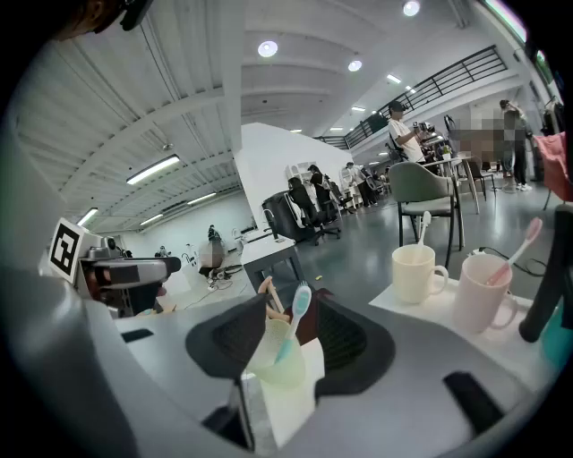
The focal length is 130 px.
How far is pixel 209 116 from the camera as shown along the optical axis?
1.65 metres

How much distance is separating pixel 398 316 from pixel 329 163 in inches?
191.79

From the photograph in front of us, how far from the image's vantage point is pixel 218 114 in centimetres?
170.3

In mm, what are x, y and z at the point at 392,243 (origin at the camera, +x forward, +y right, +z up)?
(1326, 1165, -164)

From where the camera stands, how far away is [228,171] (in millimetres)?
4262

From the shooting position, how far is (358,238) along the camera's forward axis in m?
1.86

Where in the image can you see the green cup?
(279, 358)

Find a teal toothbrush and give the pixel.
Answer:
(296, 317)

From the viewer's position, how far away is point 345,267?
1264 millimetres

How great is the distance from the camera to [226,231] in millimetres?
5537

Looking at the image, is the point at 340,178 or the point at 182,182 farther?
the point at 340,178

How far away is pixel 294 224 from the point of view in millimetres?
2649

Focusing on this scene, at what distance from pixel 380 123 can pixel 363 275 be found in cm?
667.6

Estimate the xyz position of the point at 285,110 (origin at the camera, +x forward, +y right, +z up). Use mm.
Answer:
(5727, -283, 6254)

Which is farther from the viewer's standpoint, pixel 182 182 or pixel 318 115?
pixel 318 115

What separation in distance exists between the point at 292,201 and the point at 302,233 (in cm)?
67.8

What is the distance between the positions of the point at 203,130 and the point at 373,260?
3.31 meters

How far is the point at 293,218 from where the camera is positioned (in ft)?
8.67
